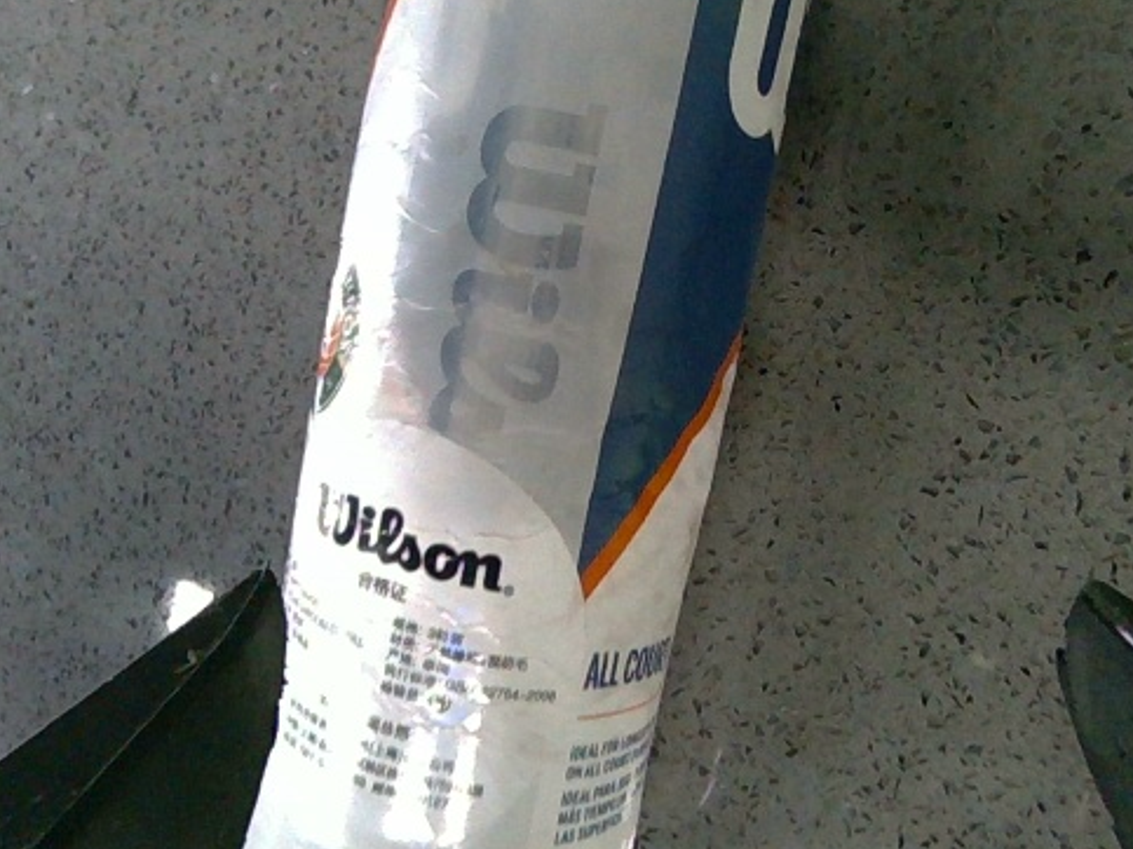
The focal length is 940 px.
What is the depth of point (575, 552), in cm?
14.4
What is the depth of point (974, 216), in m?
0.174
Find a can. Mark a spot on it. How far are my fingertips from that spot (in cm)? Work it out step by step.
Where the fingertips would meet: at (653, 603), depth ~ 10.0 cm
Can: at (571, 130), depth ~ 13.4 cm
Ahead = object depth - fingertip depth = 13.4 - 10.0 = 3.4 cm
Right of the fingertips ~ -0.9 cm
Down from the fingertips ~ -6.0 cm
Straight-line distance = sqrt(ahead**2 + right**2 + down**2) = sqrt(3.4**2 + (-0.9)**2 + (-6.0)**2) = 7.0 cm
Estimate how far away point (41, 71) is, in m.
0.288
